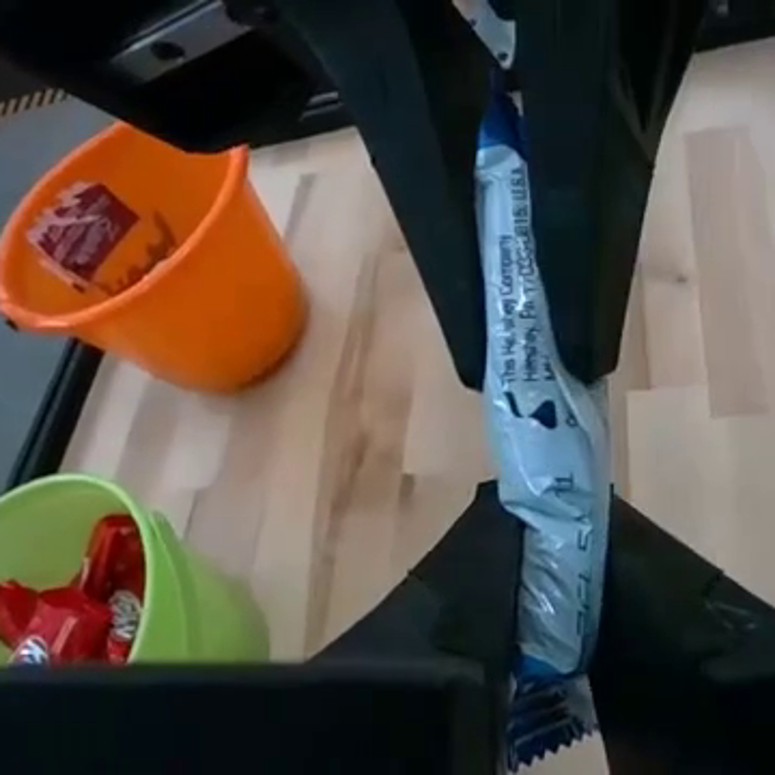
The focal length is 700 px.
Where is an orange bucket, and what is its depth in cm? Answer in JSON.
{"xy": [166, 276], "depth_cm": 35.5}
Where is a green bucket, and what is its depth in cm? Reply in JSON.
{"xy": [24, 539], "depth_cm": 35.0}
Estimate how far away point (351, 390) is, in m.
0.451
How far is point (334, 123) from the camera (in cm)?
59.3
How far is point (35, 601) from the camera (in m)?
0.347
